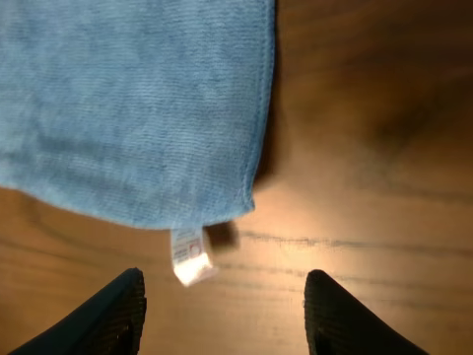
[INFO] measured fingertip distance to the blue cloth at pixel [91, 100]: 0.144 m
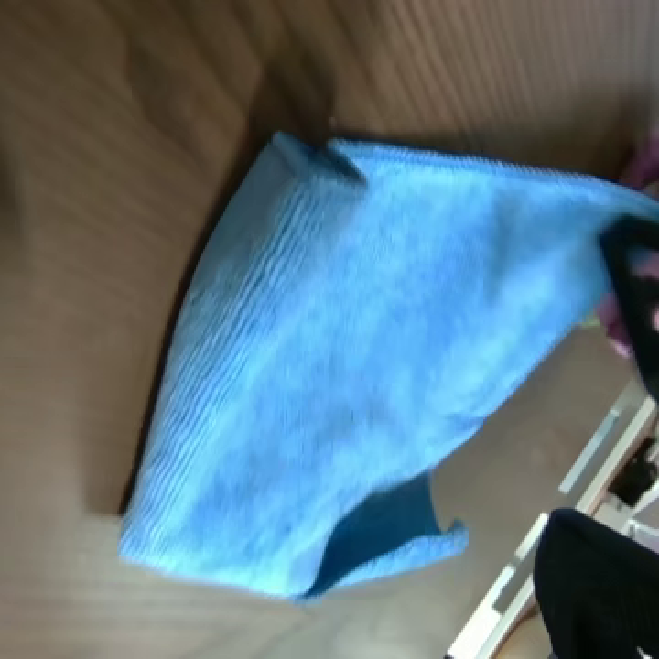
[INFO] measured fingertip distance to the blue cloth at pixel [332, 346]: 0.150 m
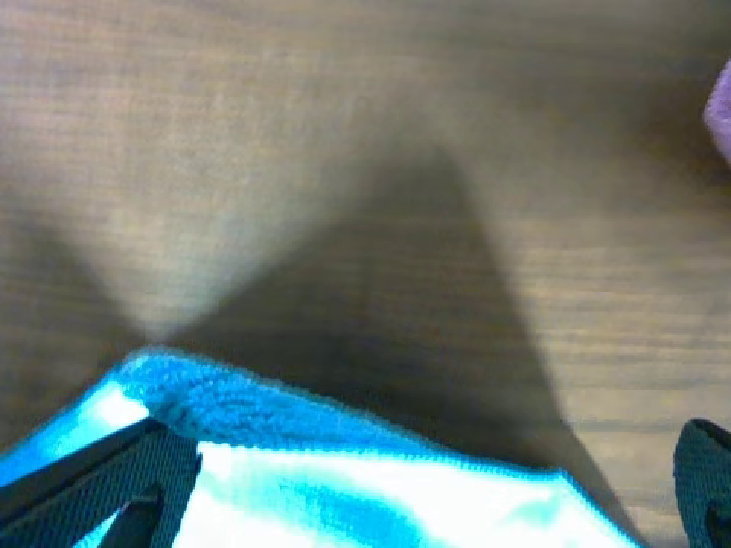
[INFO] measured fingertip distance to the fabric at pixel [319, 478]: 0.122 m
